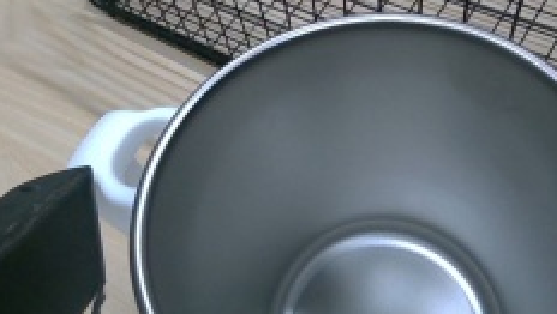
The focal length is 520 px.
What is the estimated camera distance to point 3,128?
0.850ft

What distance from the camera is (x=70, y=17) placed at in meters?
0.30

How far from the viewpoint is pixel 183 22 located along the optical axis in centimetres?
26.8

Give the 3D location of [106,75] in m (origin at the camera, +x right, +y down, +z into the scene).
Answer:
(-0.085, -0.041, 0.265)

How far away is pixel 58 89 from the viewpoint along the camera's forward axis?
26.6cm

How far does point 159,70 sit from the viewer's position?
0.26 meters

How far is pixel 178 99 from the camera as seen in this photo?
0.25 meters

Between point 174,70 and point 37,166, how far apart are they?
0.250ft

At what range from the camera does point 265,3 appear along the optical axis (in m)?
0.27

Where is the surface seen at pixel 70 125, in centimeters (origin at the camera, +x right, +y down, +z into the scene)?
(-9.8, -1.5, 25.2)

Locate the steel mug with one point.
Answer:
(387, 231)

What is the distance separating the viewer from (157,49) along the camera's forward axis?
26.9cm
